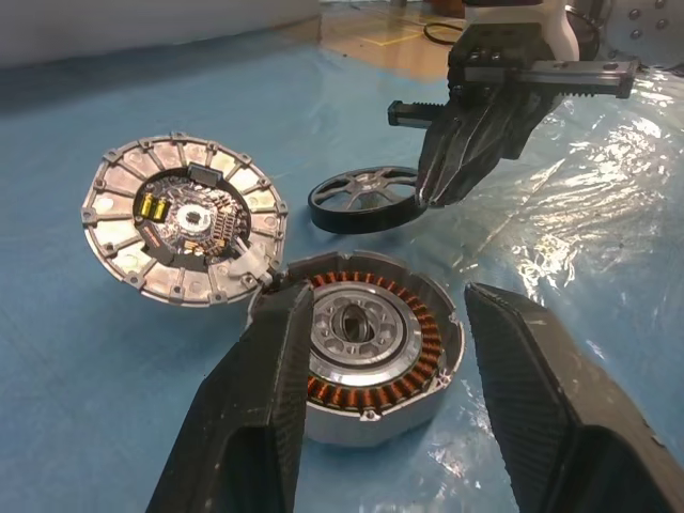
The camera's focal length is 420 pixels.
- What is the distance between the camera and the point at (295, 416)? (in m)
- 0.076 m or so.
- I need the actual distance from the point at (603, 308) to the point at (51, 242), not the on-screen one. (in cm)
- My estimate is 34.1 cm.
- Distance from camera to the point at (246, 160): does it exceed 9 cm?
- yes
